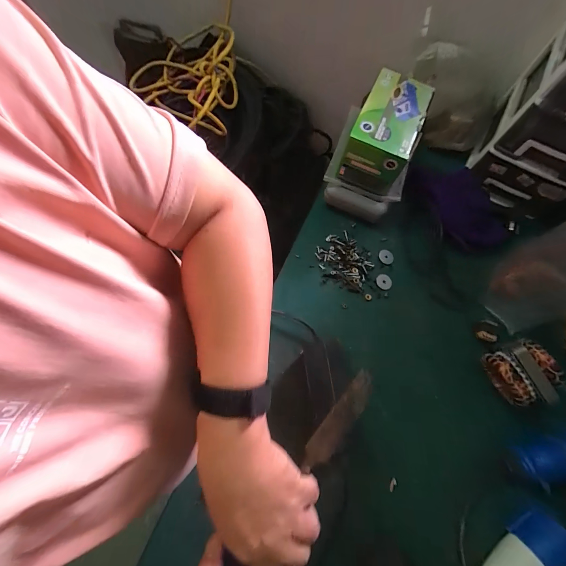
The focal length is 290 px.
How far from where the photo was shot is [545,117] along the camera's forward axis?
0.446 metres

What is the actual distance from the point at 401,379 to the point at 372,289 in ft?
0.607

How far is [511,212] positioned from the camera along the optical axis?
0.593 meters

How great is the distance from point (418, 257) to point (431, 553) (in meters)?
0.467

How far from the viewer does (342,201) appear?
55.6 cm

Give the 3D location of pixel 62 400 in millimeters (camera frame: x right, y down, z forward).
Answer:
(-141, 75, 184)

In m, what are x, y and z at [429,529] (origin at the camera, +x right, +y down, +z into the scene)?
(0.223, 0.376, 0.439)

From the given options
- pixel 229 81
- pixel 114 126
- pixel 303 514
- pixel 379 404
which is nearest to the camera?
pixel 114 126

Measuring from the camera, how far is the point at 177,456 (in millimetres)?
284

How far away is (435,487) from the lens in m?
0.473

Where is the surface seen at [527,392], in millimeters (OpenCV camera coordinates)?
(354, 158, 417)

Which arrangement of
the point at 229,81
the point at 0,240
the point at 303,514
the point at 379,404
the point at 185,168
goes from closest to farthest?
the point at 0,240, the point at 185,168, the point at 303,514, the point at 379,404, the point at 229,81

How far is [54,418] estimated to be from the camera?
0.186 m

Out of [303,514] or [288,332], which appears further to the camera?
[288,332]

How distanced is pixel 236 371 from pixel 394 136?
0.444 metres

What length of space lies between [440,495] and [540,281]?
0.382m

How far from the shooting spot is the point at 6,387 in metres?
0.154

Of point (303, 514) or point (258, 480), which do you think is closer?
point (258, 480)

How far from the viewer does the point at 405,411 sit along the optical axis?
53.9 cm

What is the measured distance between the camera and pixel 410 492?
477mm

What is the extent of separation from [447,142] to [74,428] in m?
0.784

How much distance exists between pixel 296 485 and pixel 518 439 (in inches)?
16.79

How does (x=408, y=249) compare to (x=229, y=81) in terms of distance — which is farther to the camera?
(x=229, y=81)
